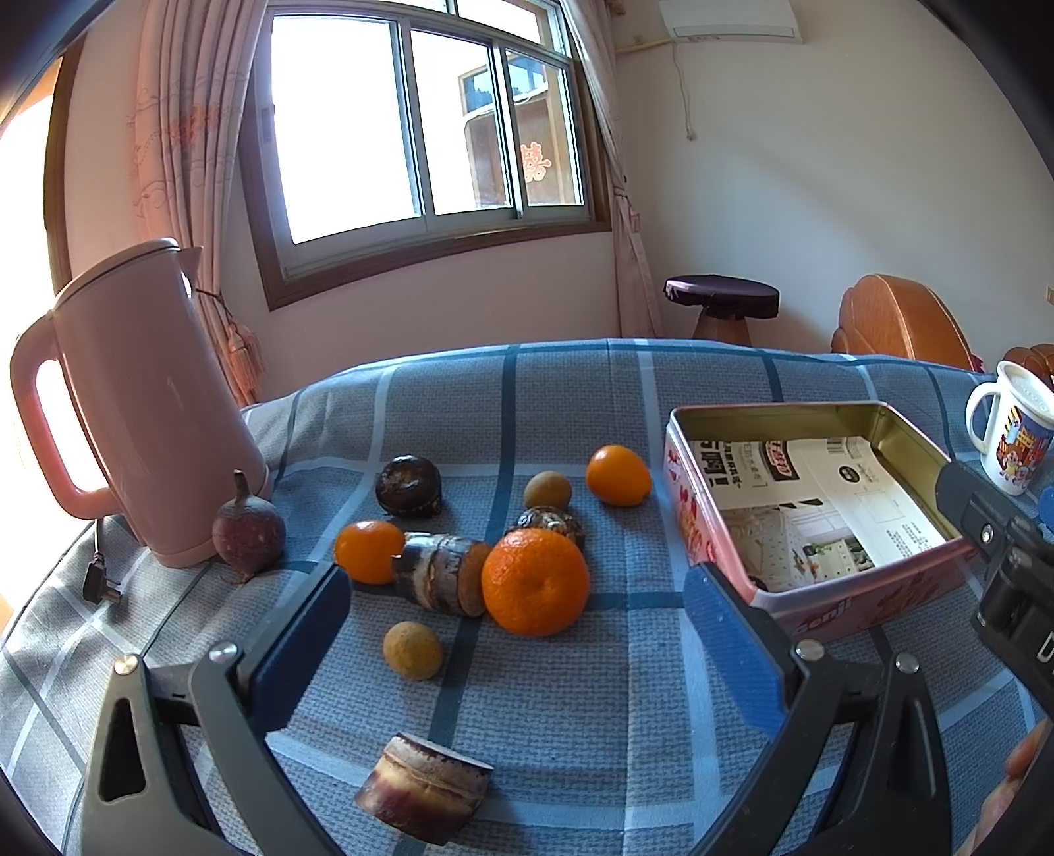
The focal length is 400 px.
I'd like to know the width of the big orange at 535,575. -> 5 cm
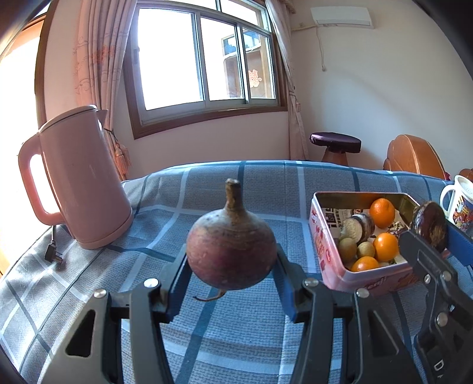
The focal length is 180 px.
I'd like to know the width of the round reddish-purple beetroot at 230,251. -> 5 cm
